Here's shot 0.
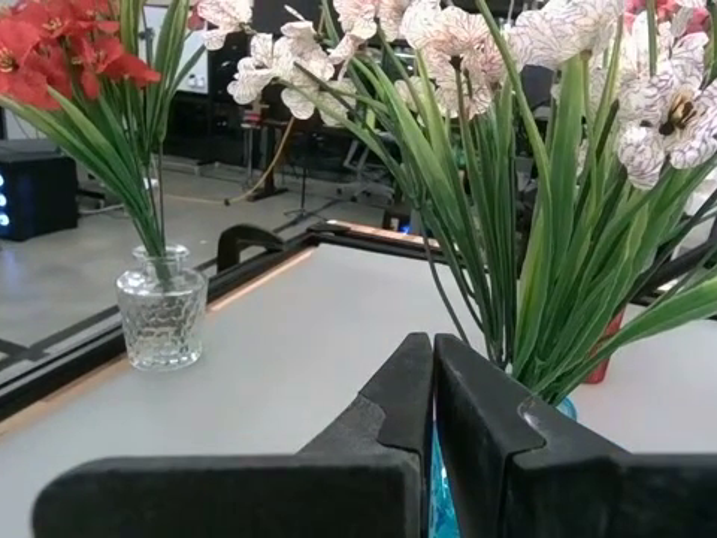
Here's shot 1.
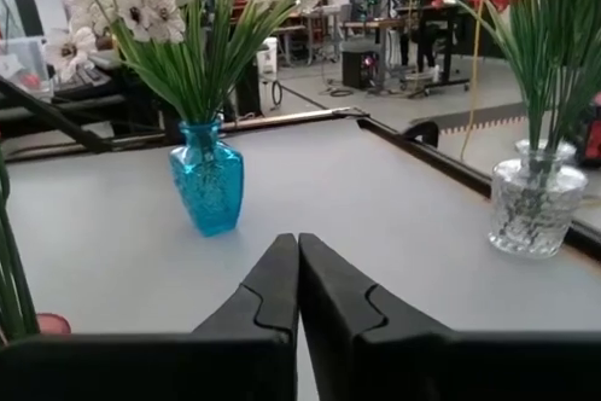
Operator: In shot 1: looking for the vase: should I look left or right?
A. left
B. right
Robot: B
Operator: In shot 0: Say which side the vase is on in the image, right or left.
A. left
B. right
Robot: A
